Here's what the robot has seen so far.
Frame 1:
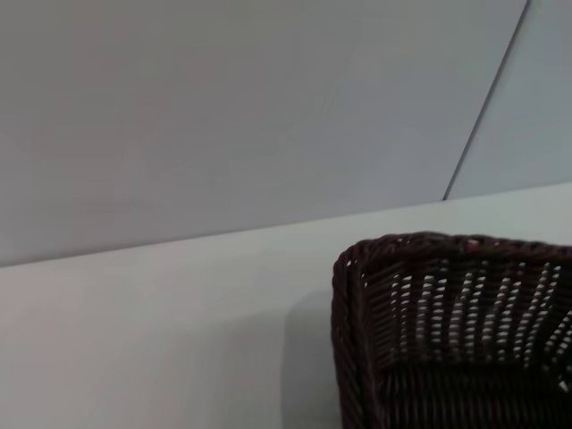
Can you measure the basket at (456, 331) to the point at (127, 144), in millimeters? 265 millimetres
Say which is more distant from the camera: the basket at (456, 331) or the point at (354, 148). The point at (354, 148)
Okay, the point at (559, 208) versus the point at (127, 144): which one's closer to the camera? The point at (127, 144)
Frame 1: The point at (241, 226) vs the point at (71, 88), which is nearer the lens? The point at (71, 88)
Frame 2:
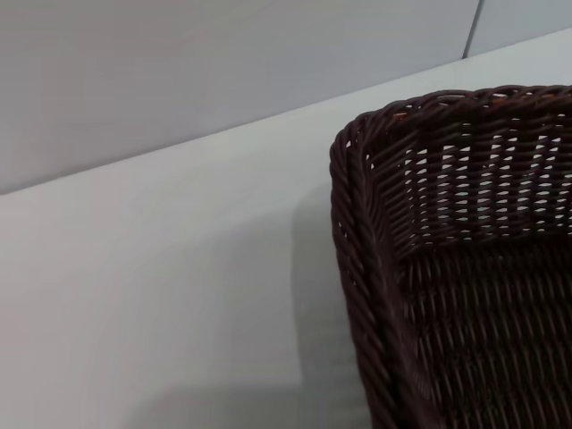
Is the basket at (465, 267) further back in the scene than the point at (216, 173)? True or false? False
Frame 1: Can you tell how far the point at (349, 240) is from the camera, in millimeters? 482 millimetres
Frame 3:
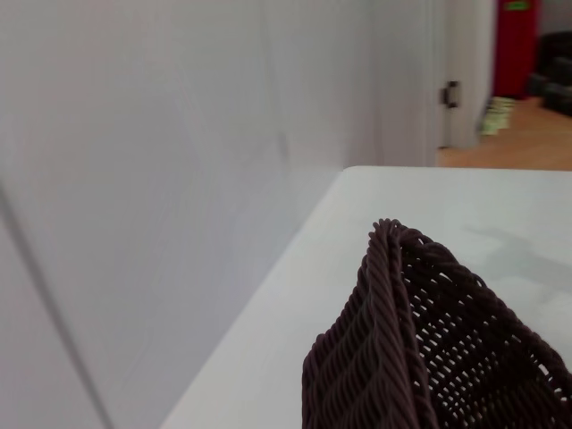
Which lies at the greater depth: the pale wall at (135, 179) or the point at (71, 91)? The pale wall at (135, 179)
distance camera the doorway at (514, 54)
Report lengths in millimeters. 2599 millimetres
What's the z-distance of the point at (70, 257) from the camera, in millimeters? 426 millimetres
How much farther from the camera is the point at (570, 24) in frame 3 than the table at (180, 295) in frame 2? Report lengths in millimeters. 2279 millimetres
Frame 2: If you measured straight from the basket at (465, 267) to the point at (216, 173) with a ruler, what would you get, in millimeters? 180 millimetres
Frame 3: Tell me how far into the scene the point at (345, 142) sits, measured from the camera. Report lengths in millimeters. 940 millimetres
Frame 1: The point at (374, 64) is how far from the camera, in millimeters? 396 millimetres
